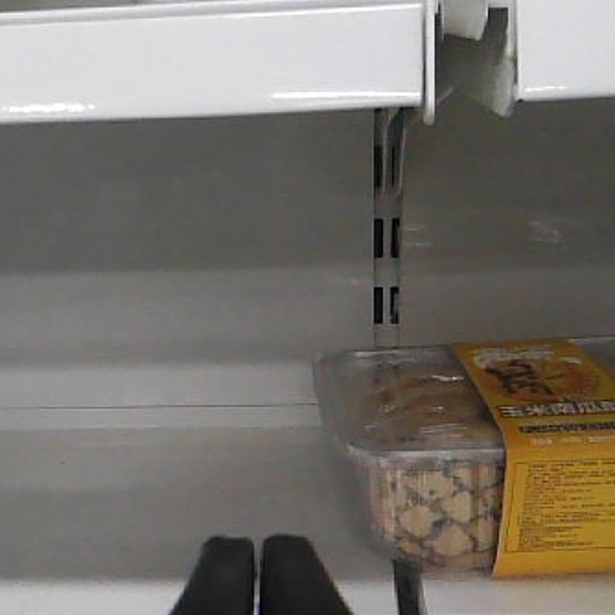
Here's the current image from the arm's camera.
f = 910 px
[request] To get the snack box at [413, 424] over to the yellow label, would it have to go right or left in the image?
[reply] Right
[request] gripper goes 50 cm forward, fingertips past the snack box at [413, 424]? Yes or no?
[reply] Yes
